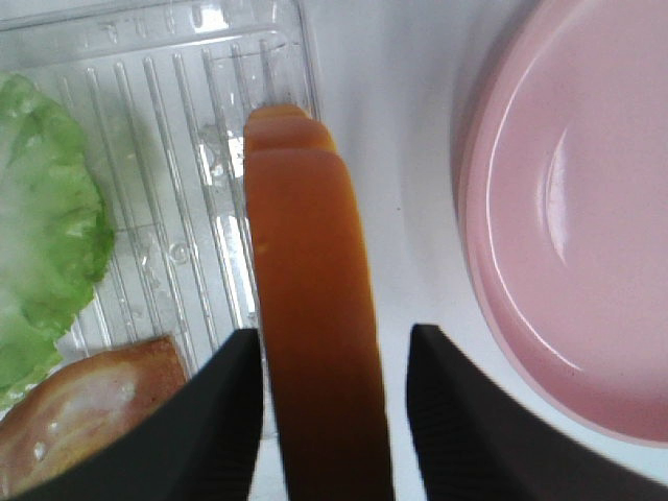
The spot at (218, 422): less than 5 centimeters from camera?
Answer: No
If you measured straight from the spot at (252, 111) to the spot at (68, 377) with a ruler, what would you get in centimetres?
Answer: Straight line: 13.3 centimeters.
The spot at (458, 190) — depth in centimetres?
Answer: Somewhere near 21.7 centimeters.
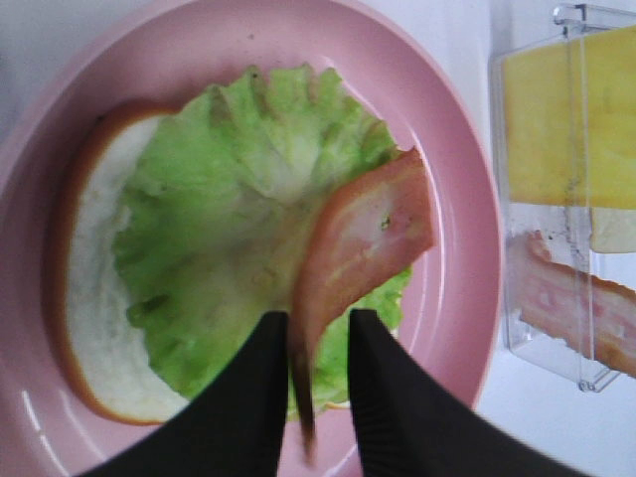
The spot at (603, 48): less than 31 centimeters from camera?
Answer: Yes
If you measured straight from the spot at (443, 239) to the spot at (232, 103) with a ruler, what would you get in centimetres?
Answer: Straight line: 12.9 centimeters.
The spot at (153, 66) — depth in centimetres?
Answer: Somewhere near 14.4 centimeters.
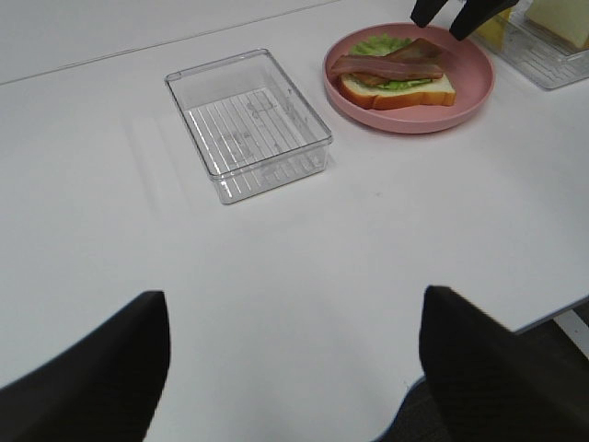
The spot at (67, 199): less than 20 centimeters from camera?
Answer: No
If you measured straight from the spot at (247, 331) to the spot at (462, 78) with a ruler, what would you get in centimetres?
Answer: Straight line: 41.9 centimeters.
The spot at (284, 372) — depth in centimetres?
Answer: Somewhere near 35.7 centimeters.
